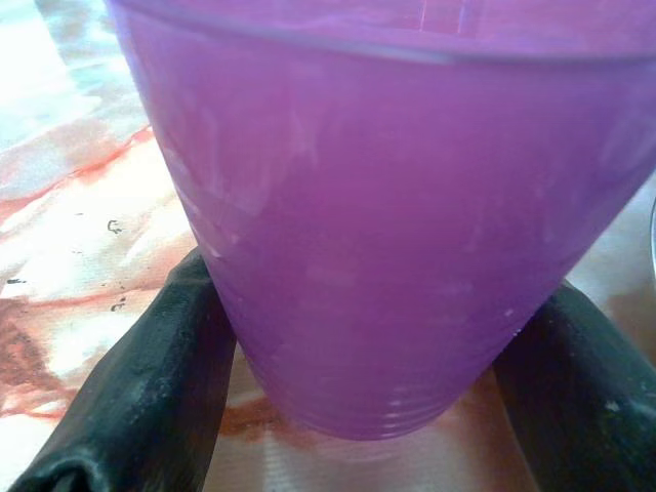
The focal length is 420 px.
In this image, the depth of the point at (x=78, y=243) is roughly 0.135m.
Of the point at (x=41, y=363) and the point at (x=56, y=109), the more remote from the camera is the point at (x=56, y=109).
Along the camera's viewing axis, the point at (x=72, y=300) is 0.118m out.
The point at (x=78, y=243) and the point at (x=83, y=45) sit about 0.192m from each other.
